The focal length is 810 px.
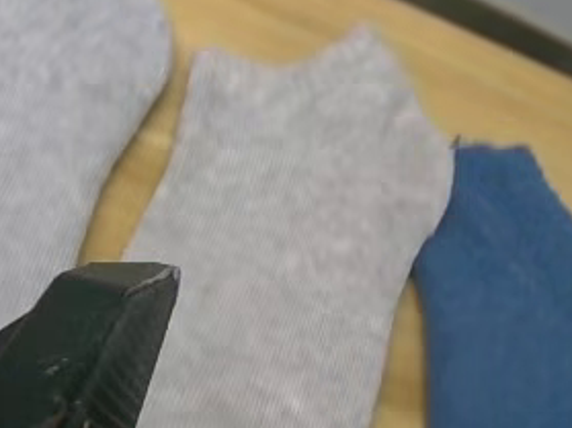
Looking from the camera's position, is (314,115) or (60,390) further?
(314,115)

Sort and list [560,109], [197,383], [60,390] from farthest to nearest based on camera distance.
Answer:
[560,109] > [197,383] > [60,390]

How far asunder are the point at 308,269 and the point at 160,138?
0.064m

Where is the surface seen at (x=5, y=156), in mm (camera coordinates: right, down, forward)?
(-77, -15, 237)

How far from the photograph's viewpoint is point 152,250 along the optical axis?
235 millimetres

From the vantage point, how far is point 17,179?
0.772 feet

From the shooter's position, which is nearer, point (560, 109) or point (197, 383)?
point (197, 383)

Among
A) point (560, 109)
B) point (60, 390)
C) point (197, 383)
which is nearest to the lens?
point (60, 390)

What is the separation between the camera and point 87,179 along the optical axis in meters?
0.243

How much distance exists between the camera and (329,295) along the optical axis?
244 millimetres

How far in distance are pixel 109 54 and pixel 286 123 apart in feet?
0.190

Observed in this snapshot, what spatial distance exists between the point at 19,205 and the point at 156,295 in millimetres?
150

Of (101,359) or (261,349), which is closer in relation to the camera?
(101,359)

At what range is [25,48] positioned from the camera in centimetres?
25.3

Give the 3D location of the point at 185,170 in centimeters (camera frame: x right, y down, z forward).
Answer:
(-3.0, -1.3, 25.5)

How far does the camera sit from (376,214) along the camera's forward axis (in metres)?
0.264

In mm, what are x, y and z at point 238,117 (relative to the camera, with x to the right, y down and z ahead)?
(-14, -31, 271)

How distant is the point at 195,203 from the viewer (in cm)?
24.9

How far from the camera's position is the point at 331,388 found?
229 mm

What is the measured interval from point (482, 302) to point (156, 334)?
182 mm

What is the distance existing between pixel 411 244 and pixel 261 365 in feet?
0.222

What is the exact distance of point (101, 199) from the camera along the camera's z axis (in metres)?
0.249
